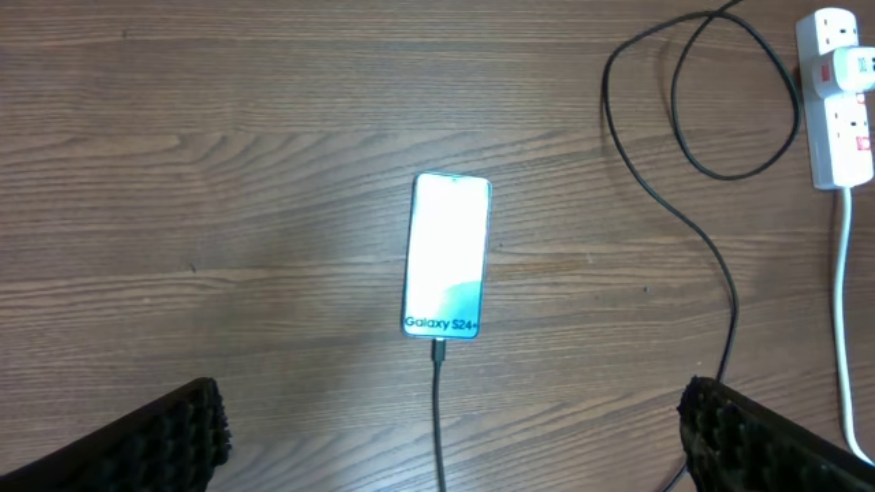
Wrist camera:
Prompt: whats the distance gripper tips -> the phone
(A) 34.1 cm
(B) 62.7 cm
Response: (A) 34.1 cm

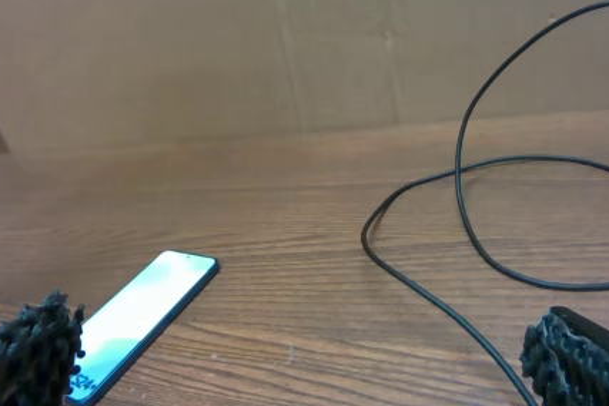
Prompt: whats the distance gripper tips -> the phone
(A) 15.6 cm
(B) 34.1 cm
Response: (B) 34.1 cm

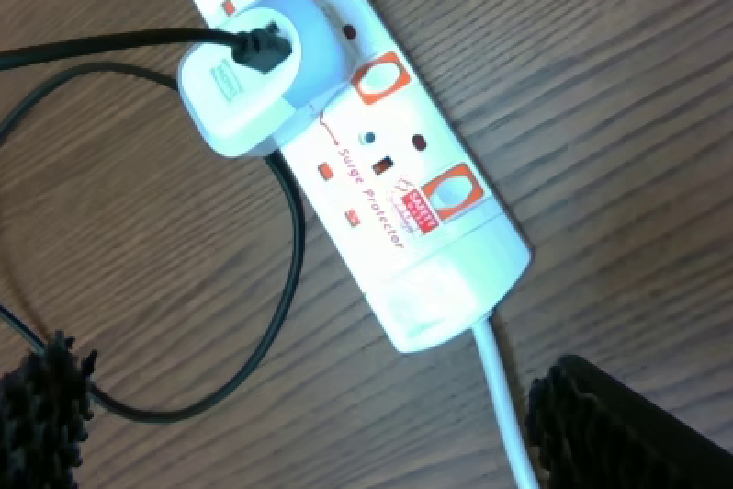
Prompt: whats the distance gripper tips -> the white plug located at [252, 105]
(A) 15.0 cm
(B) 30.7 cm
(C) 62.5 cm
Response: (A) 15.0 cm

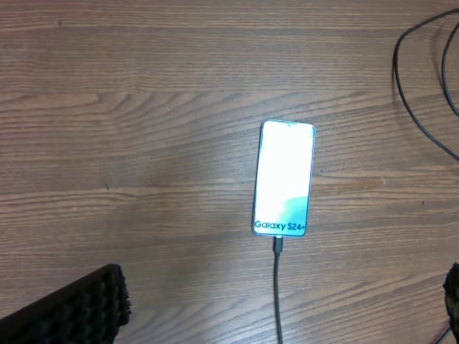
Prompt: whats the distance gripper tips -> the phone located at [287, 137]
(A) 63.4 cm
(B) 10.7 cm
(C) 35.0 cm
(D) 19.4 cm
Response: (C) 35.0 cm

